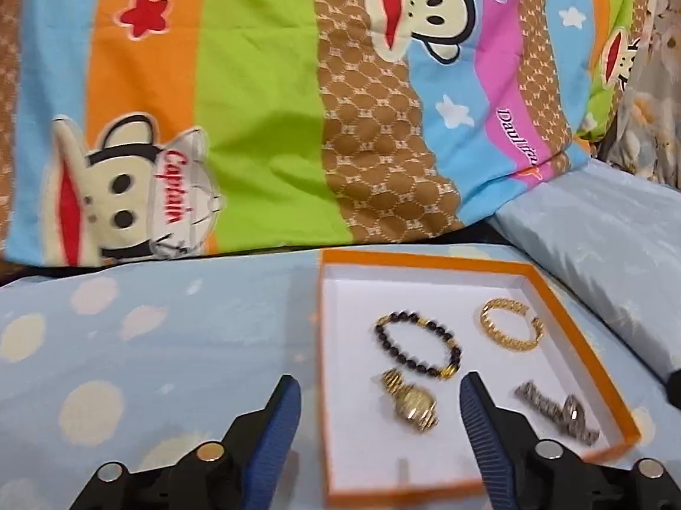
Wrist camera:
**Question:** Which direction of camera yaw, right or left, would bring the silver watch at (561, 415) closer to the middle of the image?
Options: left | right
**Answer:** right

**Question:** Suppose a toss meant for the silver watch at (561, 415) hit the gold watch at (413, 403) instead. Did it go wide to the left or right of the target, as seen by the camera?
Options: left | right
**Answer:** left

